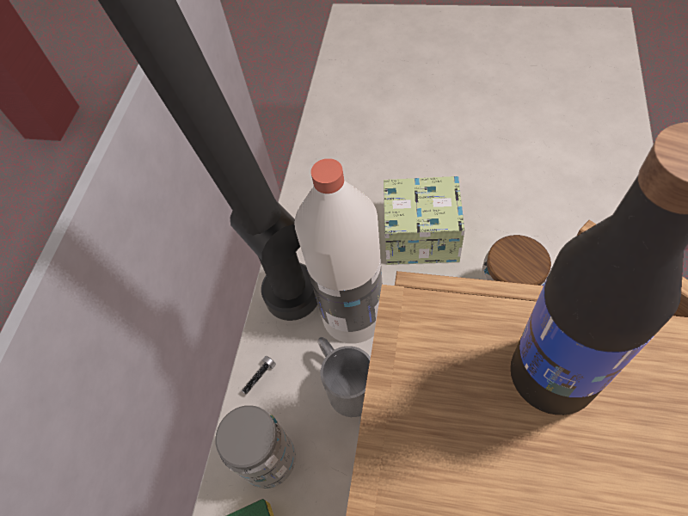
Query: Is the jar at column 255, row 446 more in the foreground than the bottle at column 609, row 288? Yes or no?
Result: no
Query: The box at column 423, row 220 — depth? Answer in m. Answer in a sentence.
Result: It's roughly 0.752 m from the lens.
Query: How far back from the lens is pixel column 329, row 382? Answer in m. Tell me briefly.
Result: Around 0.714 m.
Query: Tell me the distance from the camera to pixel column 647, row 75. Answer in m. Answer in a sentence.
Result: That's 2.111 m.
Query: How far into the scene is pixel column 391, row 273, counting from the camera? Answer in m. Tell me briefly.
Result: Somewhere near 0.811 m.
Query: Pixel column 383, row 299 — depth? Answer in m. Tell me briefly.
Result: Looks like 0.438 m.
